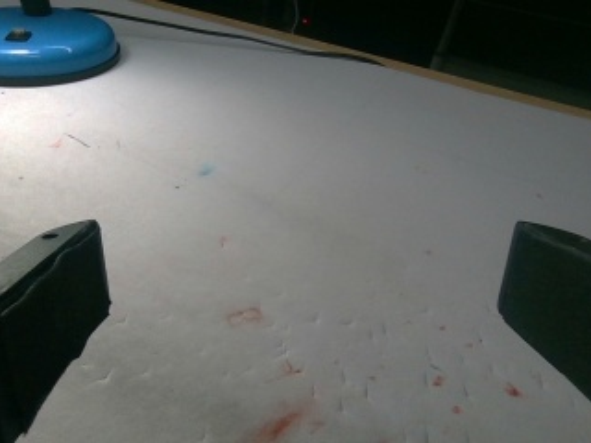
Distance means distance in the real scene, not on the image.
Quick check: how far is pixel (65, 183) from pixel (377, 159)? about 7.4 inches
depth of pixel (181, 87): about 12.6 inches
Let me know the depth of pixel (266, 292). about 6.7 inches
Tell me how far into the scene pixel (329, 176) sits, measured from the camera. about 9.6 inches
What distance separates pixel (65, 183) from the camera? about 8.1 inches
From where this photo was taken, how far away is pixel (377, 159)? about 10.6 inches
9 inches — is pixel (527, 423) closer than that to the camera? yes
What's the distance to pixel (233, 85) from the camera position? about 13.2 inches
